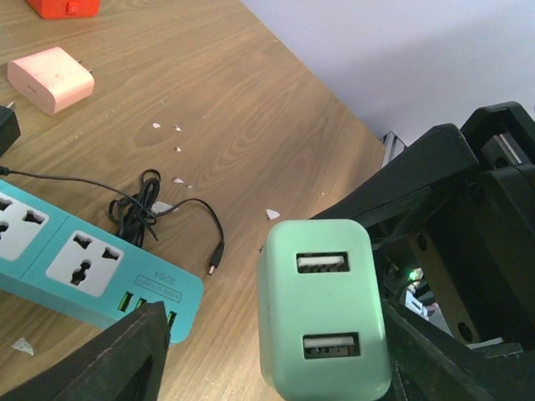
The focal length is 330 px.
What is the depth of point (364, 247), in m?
0.08
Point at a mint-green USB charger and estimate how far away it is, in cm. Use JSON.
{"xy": [323, 351], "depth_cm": 7.2}
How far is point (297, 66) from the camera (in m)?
0.56
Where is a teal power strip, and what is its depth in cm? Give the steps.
Location: (62, 263)
Edges: (66, 314), (106, 232)
Span in pixels = √((106 - 66)² + (314 - 232)²) = 91 px
Real span ≈ 5.5 cm
Depth = focal length × real span / span in pixels = 330 × 5.5 / 91 = 19.9 cm
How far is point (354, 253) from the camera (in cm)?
7.8
